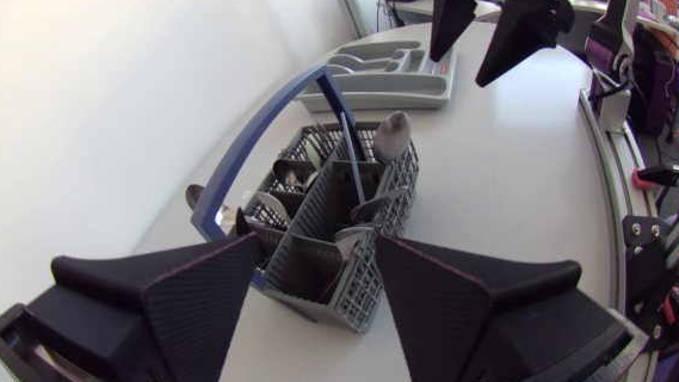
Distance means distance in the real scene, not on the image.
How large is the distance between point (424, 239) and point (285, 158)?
20.4 cm

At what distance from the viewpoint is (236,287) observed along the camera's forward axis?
0.241 feet

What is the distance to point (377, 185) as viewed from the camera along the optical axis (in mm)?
305

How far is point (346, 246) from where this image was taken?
0.706 feet

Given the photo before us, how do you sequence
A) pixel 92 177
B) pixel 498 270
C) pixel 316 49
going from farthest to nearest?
pixel 316 49 > pixel 92 177 > pixel 498 270

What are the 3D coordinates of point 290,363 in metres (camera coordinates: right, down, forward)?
(-0.053, 0.207, 0.272)

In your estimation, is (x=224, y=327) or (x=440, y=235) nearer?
(x=224, y=327)

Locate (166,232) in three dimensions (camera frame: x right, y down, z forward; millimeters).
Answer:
(-399, 104, 533)

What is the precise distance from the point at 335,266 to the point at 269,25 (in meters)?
0.90

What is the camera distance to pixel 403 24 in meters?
1.29

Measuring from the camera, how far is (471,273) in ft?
0.18

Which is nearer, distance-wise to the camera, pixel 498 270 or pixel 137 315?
pixel 137 315

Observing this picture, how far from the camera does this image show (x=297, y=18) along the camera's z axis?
93.1cm

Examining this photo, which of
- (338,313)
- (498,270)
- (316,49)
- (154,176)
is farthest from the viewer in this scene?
(316,49)

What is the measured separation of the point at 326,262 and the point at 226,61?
726 mm

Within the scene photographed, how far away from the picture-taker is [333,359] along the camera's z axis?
26.3cm

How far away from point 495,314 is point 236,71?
885 millimetres

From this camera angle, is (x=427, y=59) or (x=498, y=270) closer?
(x=498, y=270)

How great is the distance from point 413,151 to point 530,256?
19.8cm

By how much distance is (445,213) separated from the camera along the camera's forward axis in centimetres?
33.8

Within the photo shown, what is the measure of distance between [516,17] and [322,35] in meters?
1.12

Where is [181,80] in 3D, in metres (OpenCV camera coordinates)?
(-0.427, -0.297, 0.603)

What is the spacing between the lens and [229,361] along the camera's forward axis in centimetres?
29.1
